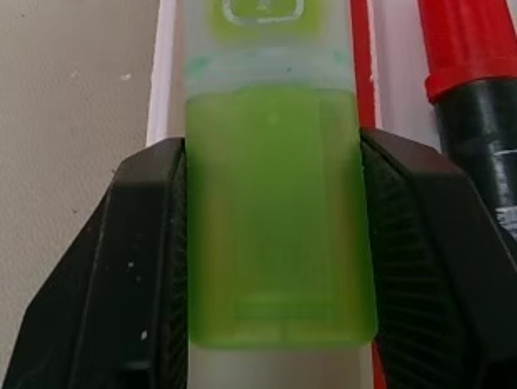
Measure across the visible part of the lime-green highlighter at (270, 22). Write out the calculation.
Actual size ≈ 2.4 cm
Endpoints: (184, 24), (348, 21)
Size in the image = √((348 − 184)² + (24 − 21)²) = 164 px
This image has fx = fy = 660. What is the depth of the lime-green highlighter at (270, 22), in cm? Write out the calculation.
Depth = focal length × actual size ÷ size in the image = 660 × 2.4 ÷ 164 = 9.7 cm
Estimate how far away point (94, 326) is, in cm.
6.0
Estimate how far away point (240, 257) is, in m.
0.086
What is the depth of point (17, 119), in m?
0.130
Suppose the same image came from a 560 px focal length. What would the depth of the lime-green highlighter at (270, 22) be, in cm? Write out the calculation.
Depth = focal length × actual size ÷ size in the image = 560 × 2.4 ÷ 164 = 8.2 cm
